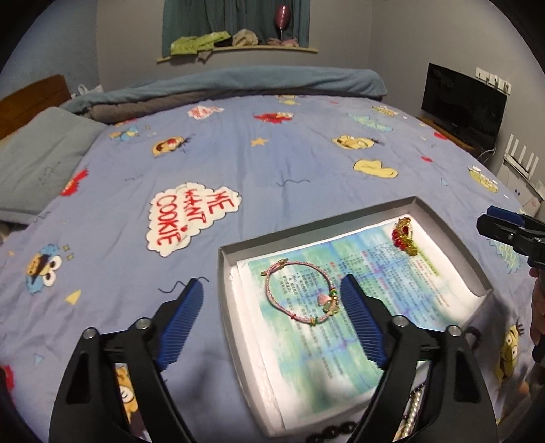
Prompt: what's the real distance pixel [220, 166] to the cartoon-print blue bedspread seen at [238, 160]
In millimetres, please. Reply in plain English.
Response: 40 mm or so.

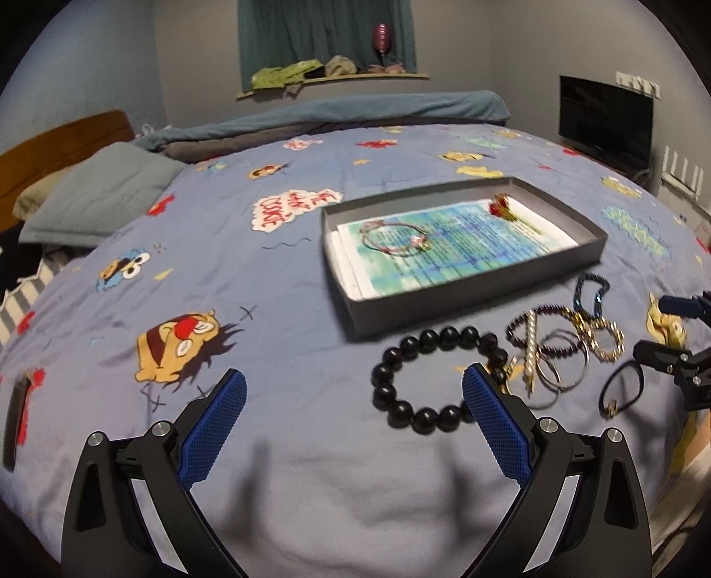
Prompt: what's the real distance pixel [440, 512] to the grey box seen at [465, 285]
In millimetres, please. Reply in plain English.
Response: 151 mm or so.

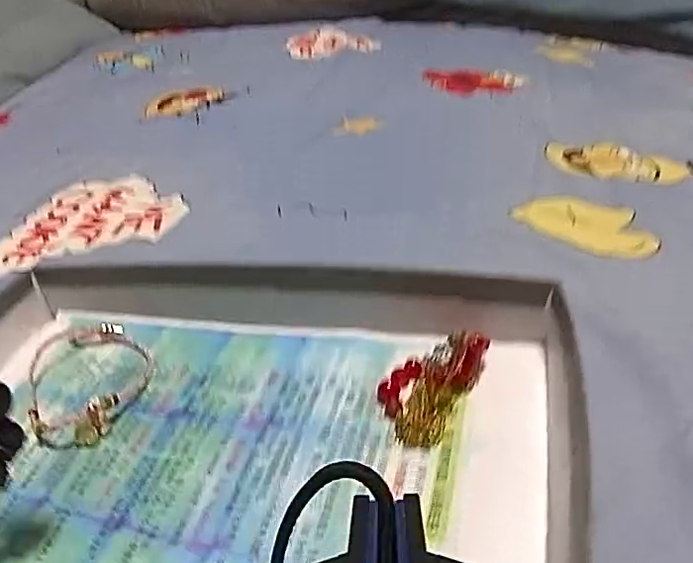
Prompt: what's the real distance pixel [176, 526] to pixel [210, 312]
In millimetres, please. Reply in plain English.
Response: 127 mm or so.

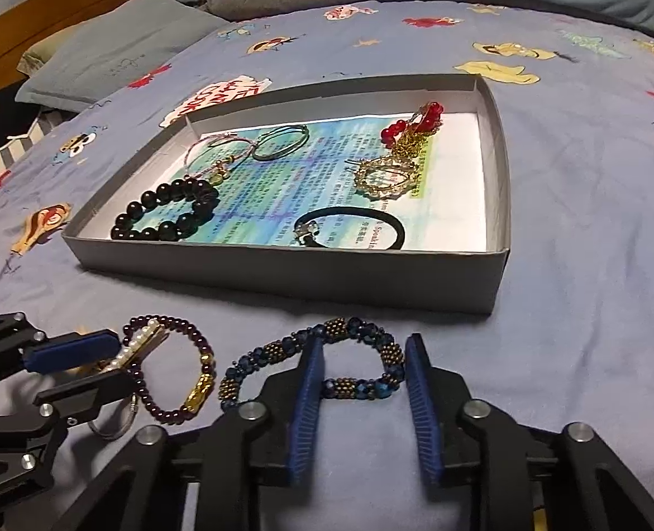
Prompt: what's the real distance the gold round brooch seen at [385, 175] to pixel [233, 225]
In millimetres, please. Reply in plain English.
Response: 98 mm or so.

